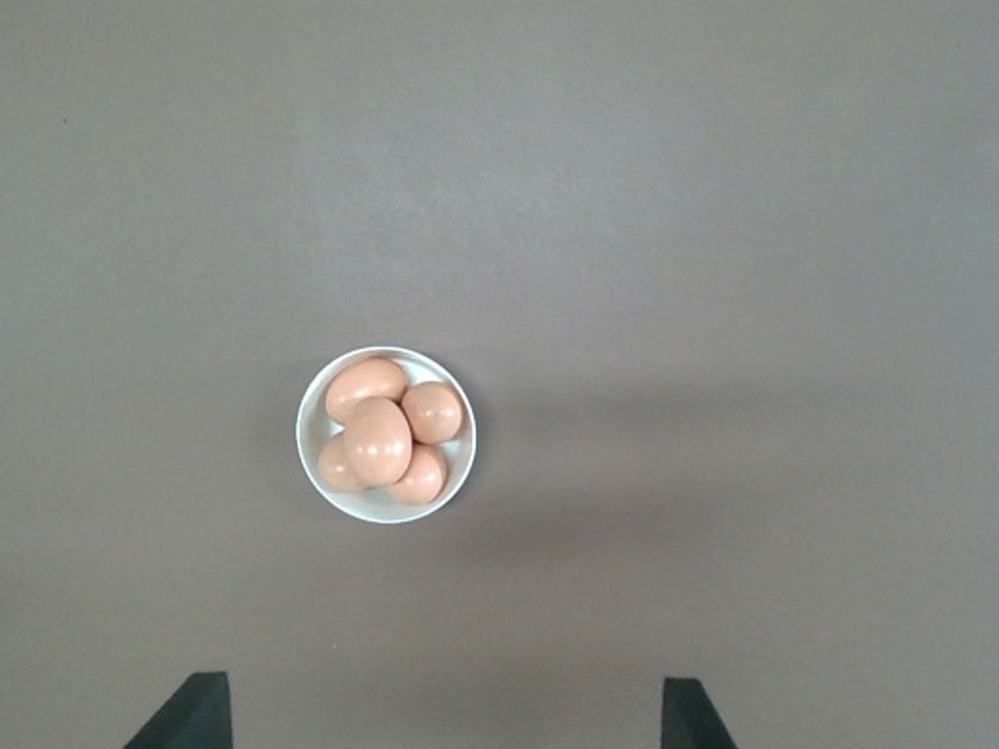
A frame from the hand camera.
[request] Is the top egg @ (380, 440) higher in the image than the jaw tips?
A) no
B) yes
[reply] B) yes
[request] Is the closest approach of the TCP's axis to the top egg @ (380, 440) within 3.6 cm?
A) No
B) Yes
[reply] A) No
